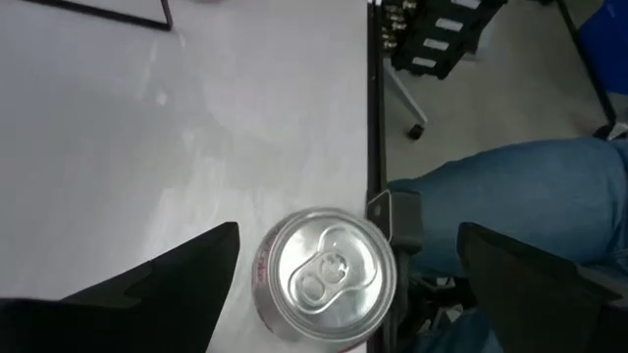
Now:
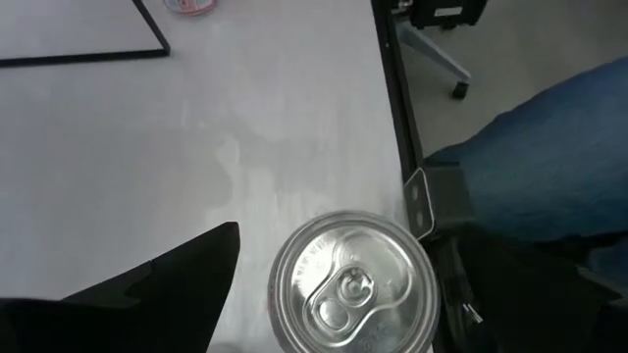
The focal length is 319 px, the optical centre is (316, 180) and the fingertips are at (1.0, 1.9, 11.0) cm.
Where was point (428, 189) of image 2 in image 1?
[391, 209]
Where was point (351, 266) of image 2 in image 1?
[332, 252]
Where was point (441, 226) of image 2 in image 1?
[395, 241]
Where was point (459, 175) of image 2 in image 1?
[418, 203]
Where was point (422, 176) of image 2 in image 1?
[387, 197]
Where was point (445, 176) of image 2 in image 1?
[407, 201]
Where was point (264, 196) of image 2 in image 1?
[225, 189]
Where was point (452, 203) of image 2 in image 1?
[409, 224]
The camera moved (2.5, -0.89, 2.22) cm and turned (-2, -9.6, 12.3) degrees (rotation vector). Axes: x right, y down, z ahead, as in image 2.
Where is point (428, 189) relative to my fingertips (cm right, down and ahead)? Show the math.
In image 1: (391, 209)
Lens distortion: small
With the camera's turn undone = (391, 209) rotated by (2, 9.6, -12.3) degrees = (453, 176)
Disparity in x = 453 - 428 = 25 px
Pixels from centre = 453 - 316 = 137 px
Depth = (focal length · move right - pixels from centre · move ahead) / disparity = (319 · 2.5 - 137 · 2.22) / 25 = (797.5 - 304.14) / 25 = 493.36 / 25 = 19.7 cm
Right of the camera = (x - centre x) · depth / focal length = (428 - 316) · 19.7 / 319 = 6.9 cm
Down from the camera = (y - centre y) · depth / focal length = (189 - 180) · 19.7 / 319 = 0.6 cm
Offset = (right, down, depth) - fingertips = (6.9, 0.6, 19.7) - (1.0, 1.9, 11.0) = (5.9, -1.3, 8.7) cm
Between the fingers? no
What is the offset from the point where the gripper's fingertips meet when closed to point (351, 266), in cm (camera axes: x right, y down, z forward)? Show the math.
In image 1: (332, 252)
Lens distortion: small
With the camera's turn undone = (332, 252) rotated by (2, 9.6, -12.3) degrees = (400, 231)
Disparity in x = 400 - 351 = 49 px
Pixels from centre = 400 - 316 = 84 px
Depth = (focal length · move right - pixels from centre · move ahead) / disparity = (319 · 2.5 - 84 · 2.22) / 49 = (797.5 - 186.48) / 49 = 611.02 / 49 = 12.5 cm
Right of the camera = (x - centre x) · depth / focal length = (351 - 316) · 12.5 / 319 = 1.4 cm
Down from the camera = (y - centre y) · depth / focal length = (266 - 180) · 12.5 / 319 = 3.4 cm
Offset = (right, down, depth) - fingertips = (1.4, 3.4, 12.5) - (1.0, 1.9, 11.0) = (0.4, 1.5, 1.5) cm
Between the fingers? no
